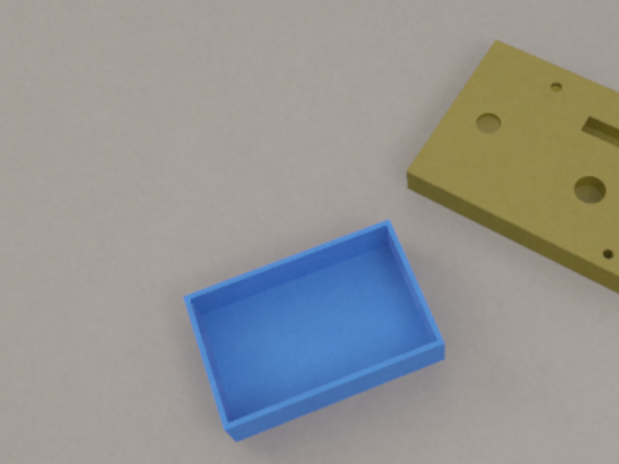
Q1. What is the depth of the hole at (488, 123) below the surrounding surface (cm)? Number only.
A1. 0.4

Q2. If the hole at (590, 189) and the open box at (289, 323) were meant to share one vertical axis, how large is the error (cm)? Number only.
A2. 15.2

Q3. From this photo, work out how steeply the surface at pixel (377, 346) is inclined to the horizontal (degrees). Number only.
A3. 0

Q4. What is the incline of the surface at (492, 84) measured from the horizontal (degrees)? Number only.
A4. 0

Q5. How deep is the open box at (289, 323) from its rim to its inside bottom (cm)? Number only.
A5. 2.1

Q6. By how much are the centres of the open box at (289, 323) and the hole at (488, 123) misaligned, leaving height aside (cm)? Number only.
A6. 14.0

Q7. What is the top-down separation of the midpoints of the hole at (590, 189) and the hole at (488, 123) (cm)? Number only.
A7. 6.4

